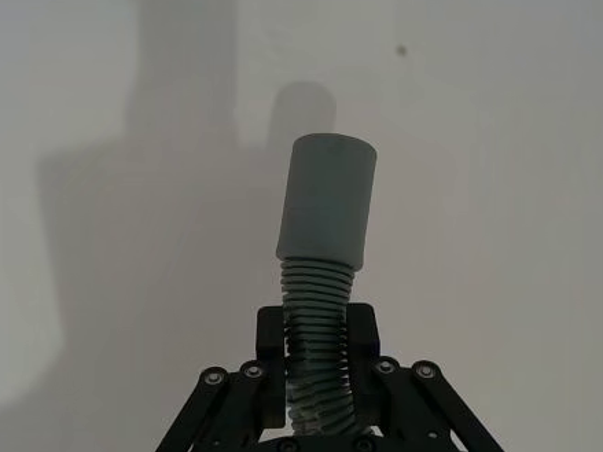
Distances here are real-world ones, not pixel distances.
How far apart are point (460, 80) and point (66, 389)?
0.200 metres

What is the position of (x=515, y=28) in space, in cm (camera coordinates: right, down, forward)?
(9.6, -8.9, 24.9)

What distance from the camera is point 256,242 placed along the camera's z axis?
202mm

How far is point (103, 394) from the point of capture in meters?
0.186

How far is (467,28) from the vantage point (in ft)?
0.781

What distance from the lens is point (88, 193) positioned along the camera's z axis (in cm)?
18.0

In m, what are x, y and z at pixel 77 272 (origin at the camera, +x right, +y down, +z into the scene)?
(-0.075, 0.016, 0.178)

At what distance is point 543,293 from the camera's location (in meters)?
0.262

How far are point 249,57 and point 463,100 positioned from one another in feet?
0.321

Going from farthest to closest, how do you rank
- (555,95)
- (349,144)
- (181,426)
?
(555,95) → (349,144) → (181,426)

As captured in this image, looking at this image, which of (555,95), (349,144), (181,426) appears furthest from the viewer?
(555,95)

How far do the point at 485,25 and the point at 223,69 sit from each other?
122 mm

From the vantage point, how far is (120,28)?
0.599 ft

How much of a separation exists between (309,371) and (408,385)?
32 mm

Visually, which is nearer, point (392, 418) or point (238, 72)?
point (392, 418)

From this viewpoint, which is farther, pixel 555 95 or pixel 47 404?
pixel 555 95

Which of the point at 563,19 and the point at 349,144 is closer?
the point at 349,144

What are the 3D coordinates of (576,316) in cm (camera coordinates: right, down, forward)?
(13.9, 4.6, 27.1)

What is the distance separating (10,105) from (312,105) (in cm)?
10.4

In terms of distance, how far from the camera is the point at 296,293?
0.555 feet

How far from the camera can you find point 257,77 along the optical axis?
20.1 centimetres

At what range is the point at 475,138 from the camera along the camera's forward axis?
0.243m

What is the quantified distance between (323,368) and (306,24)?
129 millimetres
